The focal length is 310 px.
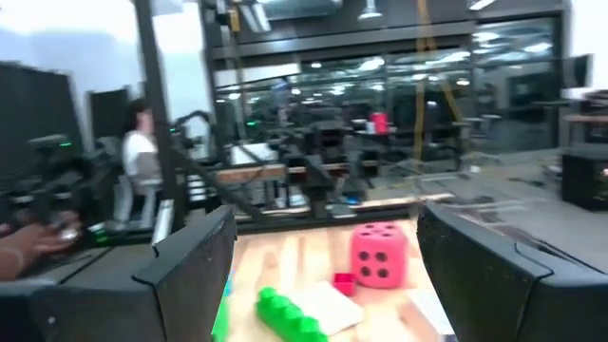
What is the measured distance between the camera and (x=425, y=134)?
4377 millimetres

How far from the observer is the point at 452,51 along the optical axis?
13.953 feet

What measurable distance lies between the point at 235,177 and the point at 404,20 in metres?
3.60

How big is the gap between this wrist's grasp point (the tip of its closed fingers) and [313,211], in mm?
683

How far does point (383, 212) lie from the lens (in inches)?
30.78

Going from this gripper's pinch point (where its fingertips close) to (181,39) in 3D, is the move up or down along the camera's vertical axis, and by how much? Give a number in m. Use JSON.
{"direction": "up", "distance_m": 1.463}

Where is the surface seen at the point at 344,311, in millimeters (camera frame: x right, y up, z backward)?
(55, -191, -408)

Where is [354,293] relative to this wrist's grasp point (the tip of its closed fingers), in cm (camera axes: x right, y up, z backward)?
(7.0, -17.6, -36.6)

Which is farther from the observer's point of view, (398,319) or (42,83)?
(42,83)

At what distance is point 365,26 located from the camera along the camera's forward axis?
163.77 inches

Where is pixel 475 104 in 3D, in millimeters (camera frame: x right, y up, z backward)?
(2466, 891, -4369)

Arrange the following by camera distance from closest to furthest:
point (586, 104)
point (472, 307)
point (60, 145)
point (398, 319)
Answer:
1. point (472, 307)
2. point (398, 319)
3. point (60, 145)
4. point (586, 104)

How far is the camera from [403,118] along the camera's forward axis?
4349 millimetres

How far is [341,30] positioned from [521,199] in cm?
295.8

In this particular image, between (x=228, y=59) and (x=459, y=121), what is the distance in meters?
3.27

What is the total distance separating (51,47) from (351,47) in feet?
11.51

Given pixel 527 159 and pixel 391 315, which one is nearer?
pixel 391 315

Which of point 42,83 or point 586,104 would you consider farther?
point 586,104

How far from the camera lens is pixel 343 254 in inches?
24.14

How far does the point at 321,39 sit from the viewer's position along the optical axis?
4.18 meters

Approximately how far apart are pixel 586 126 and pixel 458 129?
1.48m

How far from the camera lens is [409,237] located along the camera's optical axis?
95mm

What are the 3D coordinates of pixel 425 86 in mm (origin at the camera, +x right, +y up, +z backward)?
(1714, 1126, -4298)

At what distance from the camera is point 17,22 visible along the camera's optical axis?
3212mm

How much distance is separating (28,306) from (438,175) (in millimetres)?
4654

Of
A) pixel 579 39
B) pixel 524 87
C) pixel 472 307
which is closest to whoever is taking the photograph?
pixel 472 307

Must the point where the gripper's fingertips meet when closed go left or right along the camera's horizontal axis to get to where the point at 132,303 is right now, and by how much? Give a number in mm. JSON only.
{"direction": "left", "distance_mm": 30}
